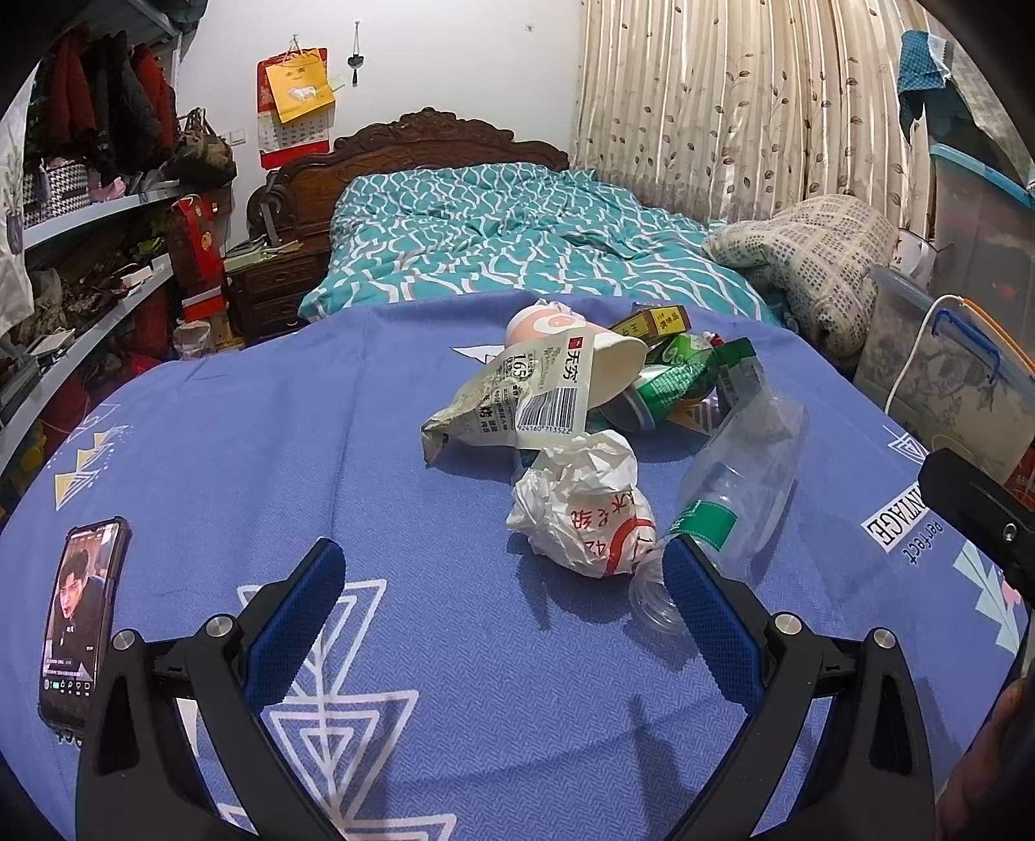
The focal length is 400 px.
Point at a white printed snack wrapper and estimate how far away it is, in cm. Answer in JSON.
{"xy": [580, 506], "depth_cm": 17.3}
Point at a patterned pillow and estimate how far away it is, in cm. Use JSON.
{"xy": [817, 249], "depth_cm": 54.0}
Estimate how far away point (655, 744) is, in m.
0.124
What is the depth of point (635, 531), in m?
0.171
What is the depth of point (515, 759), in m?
0.123
